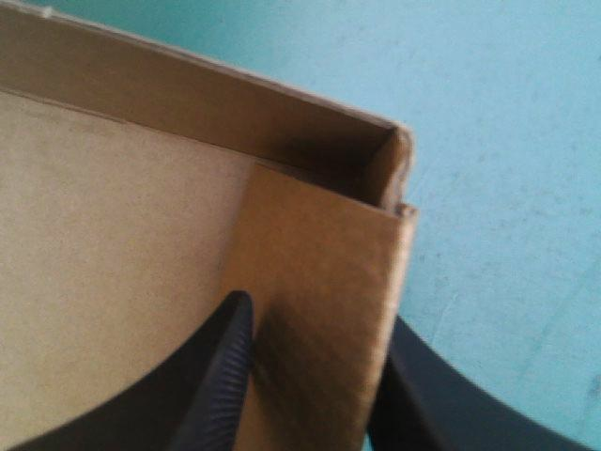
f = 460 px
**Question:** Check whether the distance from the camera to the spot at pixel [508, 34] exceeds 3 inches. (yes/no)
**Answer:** yes

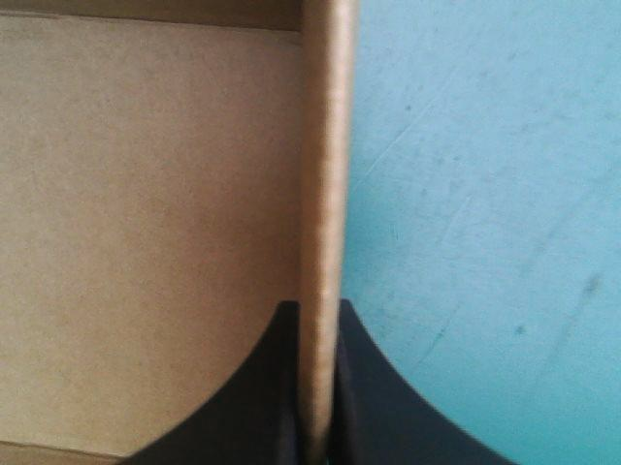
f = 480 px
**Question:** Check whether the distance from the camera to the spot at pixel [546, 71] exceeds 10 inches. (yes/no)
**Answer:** no

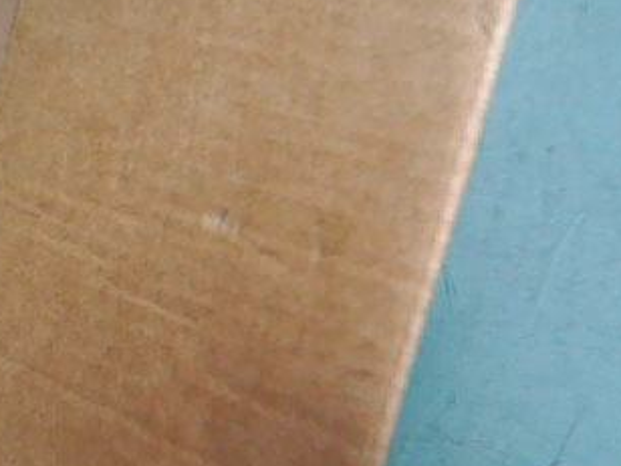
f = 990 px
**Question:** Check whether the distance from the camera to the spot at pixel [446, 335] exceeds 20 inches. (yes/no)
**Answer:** no

